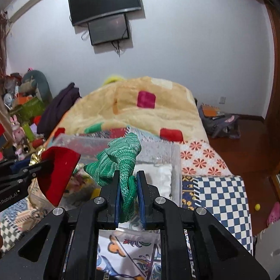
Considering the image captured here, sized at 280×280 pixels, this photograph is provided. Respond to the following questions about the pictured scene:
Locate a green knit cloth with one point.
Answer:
(118, 159)

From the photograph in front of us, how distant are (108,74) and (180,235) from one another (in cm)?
150.7

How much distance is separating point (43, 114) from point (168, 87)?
2.617 feet

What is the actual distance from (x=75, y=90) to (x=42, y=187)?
890mm

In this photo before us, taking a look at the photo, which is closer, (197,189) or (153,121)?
(197,189)

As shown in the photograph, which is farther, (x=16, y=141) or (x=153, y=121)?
(x=16, y=141)

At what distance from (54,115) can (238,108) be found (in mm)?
1991

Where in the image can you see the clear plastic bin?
(176, 172)

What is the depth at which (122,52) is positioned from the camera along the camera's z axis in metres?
1.148

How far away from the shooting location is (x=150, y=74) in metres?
1.287

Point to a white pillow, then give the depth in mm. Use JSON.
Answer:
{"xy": [157, 174], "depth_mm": 213}

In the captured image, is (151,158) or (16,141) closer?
(151,158)

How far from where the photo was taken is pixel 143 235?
11.4 cm

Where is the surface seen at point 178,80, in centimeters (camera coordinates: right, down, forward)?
(42.0, -64.3, 129.7)

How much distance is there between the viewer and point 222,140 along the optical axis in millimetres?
1173

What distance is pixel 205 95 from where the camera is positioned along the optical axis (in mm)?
1367

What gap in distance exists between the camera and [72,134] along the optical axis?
56.7 cm

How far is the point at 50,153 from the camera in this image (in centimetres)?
15.4

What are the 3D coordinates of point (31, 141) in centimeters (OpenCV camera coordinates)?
(-86.8, 0.3, 81.0)

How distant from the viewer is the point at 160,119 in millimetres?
538
